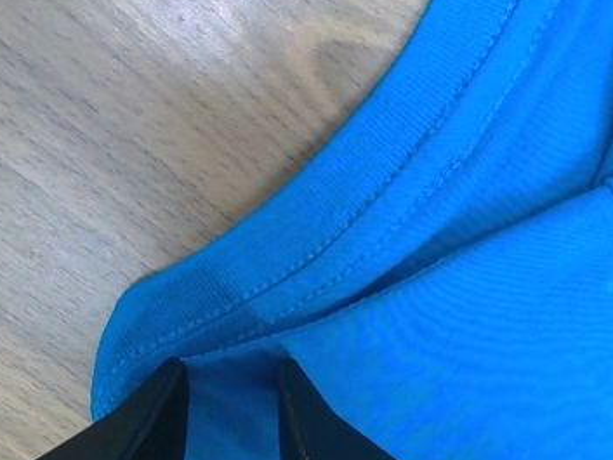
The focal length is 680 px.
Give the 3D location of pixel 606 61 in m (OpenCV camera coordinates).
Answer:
(0.059, -0.033, 0.142)

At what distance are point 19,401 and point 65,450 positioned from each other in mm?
69

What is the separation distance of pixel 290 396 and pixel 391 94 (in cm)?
6.3

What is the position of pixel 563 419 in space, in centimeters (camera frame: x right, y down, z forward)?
(6.0, 4.4, 15.9)

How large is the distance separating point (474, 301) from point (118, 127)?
8.3 centimetres

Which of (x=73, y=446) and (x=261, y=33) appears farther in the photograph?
(x=261, y=33)

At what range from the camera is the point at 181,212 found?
5.63 inches

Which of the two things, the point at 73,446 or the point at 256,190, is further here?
the point at 256,190

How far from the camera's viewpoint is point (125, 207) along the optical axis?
5.59 inches

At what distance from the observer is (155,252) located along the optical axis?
0.144 metres

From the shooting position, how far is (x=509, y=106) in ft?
0.466

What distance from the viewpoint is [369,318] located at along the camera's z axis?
146 millimetres

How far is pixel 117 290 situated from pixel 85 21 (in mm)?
55

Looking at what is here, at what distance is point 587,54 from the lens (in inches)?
5.59

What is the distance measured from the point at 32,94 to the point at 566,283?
119 millimetres

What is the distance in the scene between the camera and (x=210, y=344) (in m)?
0.144

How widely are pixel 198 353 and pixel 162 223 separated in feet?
0.095

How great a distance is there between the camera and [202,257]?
142 millimetres

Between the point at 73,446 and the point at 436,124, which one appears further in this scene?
the point at 436,124

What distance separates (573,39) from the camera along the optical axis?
0.463ft

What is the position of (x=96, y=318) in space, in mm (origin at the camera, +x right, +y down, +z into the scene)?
(-47, 20, 146)
